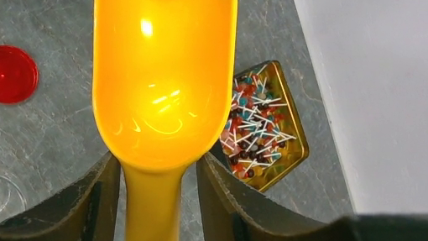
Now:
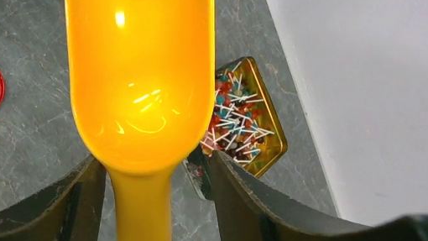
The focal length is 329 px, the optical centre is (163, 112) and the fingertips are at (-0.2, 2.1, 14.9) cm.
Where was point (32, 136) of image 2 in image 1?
[60, 125]
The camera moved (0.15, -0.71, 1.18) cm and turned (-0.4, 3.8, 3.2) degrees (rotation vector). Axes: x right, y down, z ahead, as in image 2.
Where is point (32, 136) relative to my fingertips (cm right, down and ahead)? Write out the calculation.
Same point in image 1: (60, 125)
Lens distortion: small
With the camera's turn undone = (60, 125) rotated by (0.4, -3.8, -3.2) degrees = (36, 129)
Shift in y = 129 - 136 = -7 px, too small to triangulate
Depth by eye ≈ 37.3 cm
Right of the camera = (x - centre x) × depth / focal length = (32 - 163) × 37.3 / 329 = -14.9 cm
Down from the camera = (y - centre y) × depth / focal length = (136 - 112) × 37.3 / 329 = 2.7 cm
Offset = (right, down, depth) - fingertips = (-14.9, 2.7, 37.3) - (-0.2, 2.1, 14.9) = (-14.7, 0.6, 22.4) cm
Between the fingers? no
